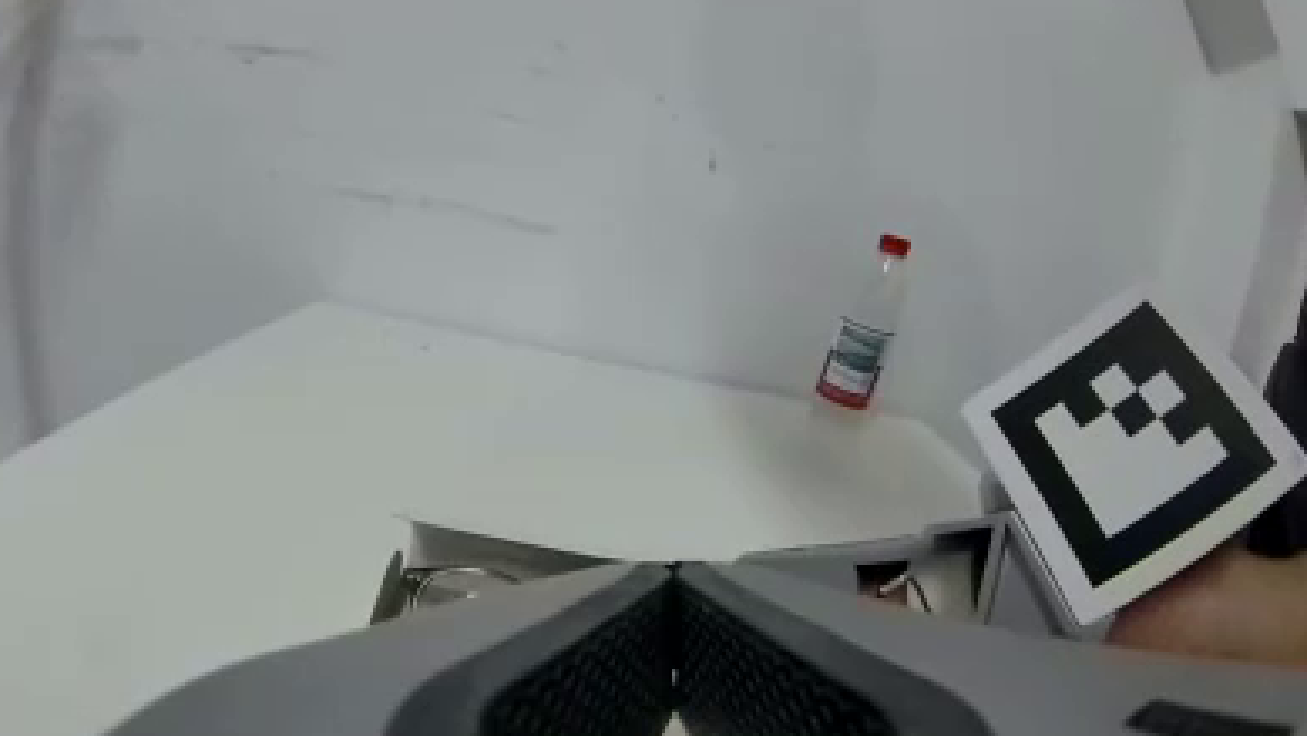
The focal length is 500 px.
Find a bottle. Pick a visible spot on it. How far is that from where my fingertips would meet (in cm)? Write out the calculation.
Where the fingertips would meet: at (708, 531), depth ≈ 11.0 cm
Bottle: at (851, 371), depth ≈ 54.2 cm
Ahead = object depth − fingertip depth = 54.2 − 11.0 = 43.2 cm
Right of the fingertips ≈ 19.0 cm
Down from the fingertips ≈ 2.8 cm
Distance = √(ahead² + right² + down²) = √(43.2² + 19.0² + 2.8²) = 47.3 cm
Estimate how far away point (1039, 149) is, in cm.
62.7
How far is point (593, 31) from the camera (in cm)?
54.8
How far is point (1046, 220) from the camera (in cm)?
65.0
